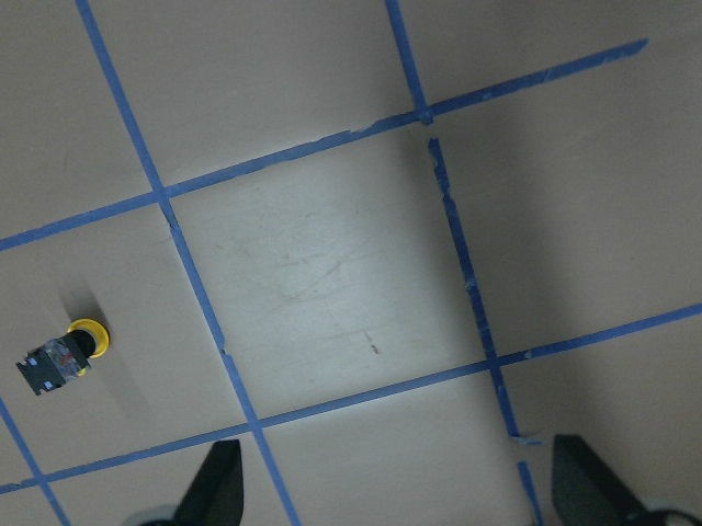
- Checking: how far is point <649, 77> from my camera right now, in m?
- ~0.404m
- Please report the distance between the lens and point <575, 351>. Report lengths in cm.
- ~47.4cm
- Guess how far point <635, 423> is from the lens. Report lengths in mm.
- ~495mm
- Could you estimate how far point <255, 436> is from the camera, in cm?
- ~50.9cm
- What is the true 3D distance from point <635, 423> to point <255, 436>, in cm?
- ~37.6cm
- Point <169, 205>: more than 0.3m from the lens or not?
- Yes
